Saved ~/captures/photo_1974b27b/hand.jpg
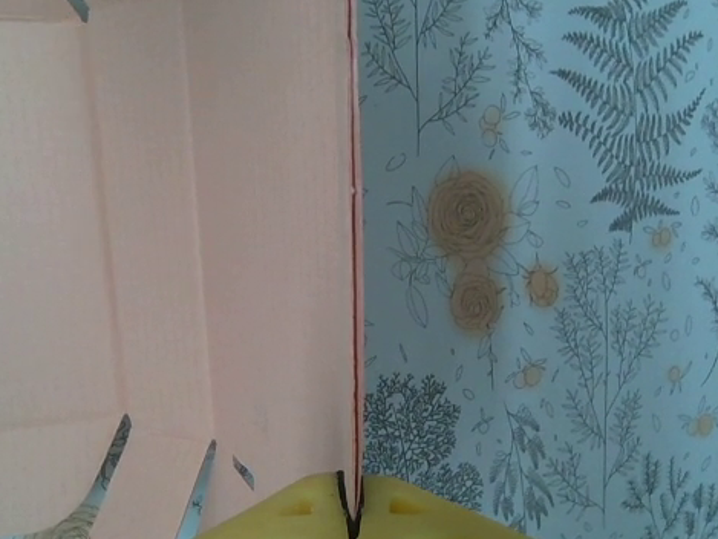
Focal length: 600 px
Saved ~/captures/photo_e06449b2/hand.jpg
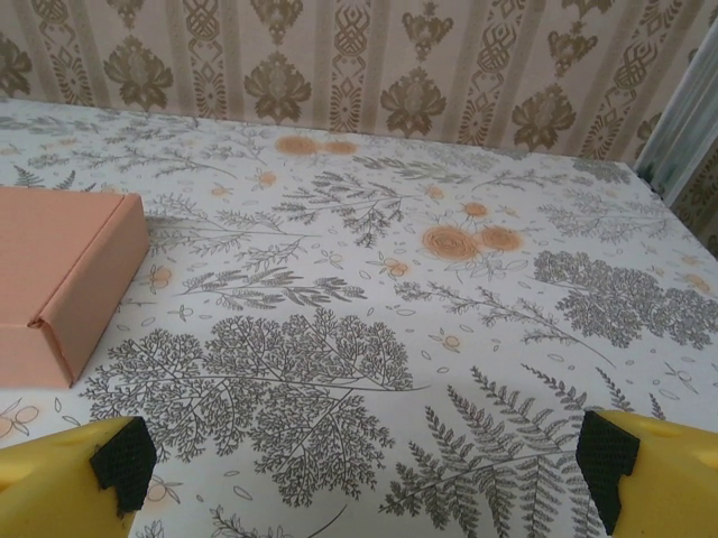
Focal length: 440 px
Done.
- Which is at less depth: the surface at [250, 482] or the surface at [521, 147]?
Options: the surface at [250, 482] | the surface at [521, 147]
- the surface at [250, 482]
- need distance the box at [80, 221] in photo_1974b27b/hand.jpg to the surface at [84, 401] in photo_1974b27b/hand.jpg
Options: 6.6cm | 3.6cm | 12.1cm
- 6.6cm
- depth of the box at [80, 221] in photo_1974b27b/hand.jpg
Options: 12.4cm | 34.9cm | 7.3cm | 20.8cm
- 20.8cm
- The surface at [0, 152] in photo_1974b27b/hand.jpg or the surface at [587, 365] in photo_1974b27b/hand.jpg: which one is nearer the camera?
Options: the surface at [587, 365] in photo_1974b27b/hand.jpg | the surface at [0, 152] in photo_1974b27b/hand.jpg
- the surface at [0, 152] in photo_1974b27b/hand.jpg
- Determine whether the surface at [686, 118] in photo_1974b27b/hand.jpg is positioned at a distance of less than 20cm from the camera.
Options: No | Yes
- No
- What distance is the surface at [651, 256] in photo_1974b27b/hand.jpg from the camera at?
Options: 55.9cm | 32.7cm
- 32.7cm
